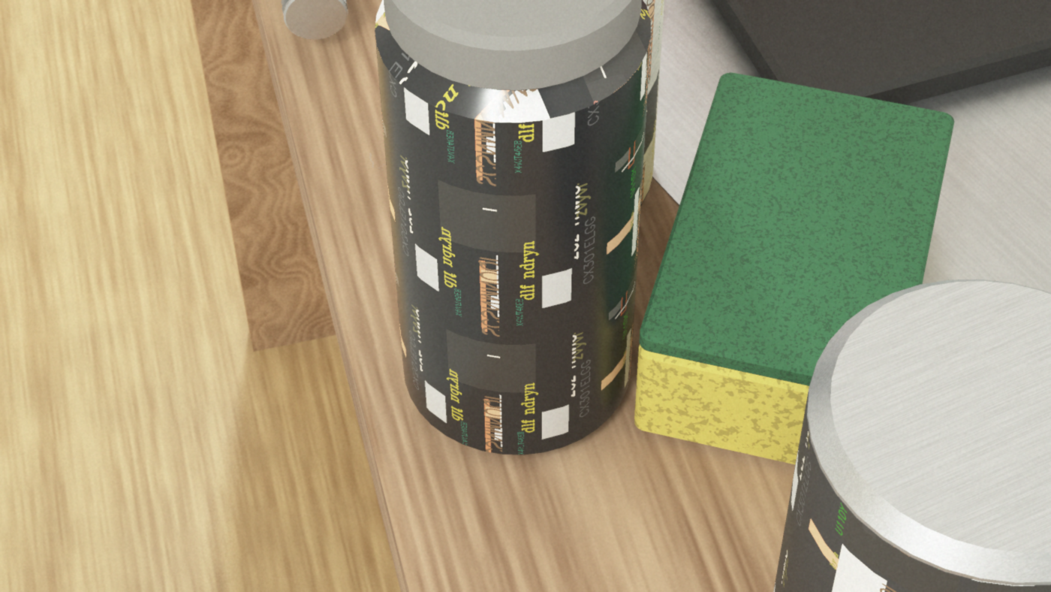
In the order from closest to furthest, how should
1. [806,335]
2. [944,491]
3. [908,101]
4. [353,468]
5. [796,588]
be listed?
[944,491] < [796,588] < [806,335] < [908,101] < [353,468]

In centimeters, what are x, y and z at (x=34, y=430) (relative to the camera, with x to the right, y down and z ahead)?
(-33.7, 9.2, 133.1)

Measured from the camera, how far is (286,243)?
130.1 centimetres

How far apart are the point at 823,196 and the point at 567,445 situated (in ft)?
0.309

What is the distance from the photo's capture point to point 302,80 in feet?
1.964

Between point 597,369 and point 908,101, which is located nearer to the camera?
point 597,369

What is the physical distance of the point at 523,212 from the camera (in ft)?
1.409

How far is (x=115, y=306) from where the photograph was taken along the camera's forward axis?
1403 mm

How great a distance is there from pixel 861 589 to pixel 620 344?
0.410 feet

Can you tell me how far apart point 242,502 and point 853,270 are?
855mm

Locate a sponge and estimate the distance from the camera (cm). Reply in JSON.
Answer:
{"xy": [781, 255], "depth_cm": 49.7}

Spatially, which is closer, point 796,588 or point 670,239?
point 796,588

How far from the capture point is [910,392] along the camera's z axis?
0.380 m

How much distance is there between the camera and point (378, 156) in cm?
57.7

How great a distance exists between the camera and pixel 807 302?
48.6 cm

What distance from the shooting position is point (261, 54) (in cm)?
117.2

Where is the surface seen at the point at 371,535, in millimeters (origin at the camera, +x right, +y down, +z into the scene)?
(-101, 157, 1274)

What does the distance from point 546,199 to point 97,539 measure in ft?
2.988
